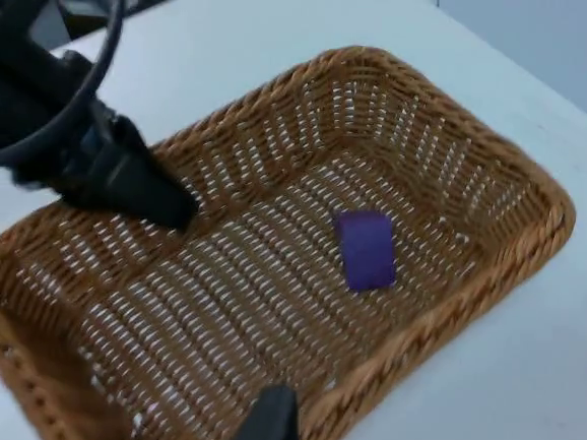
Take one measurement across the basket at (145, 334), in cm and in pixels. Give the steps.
True size ≈ 36.7 cm
Edges: (28, 417), (513, 146)
Size in pixels = √((513 − 28)² + (417 − 146)²) = 556 px
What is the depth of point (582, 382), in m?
0.52
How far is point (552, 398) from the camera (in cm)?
51.1
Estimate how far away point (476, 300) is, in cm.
36.3
